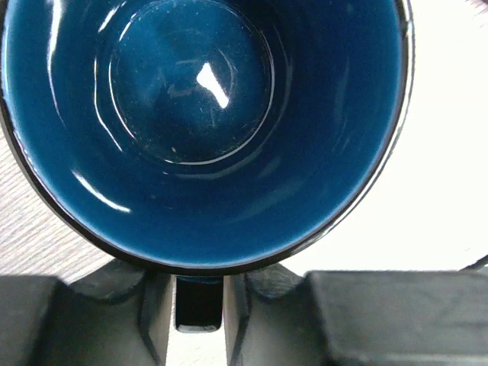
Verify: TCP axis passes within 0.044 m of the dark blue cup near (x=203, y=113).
Yep.
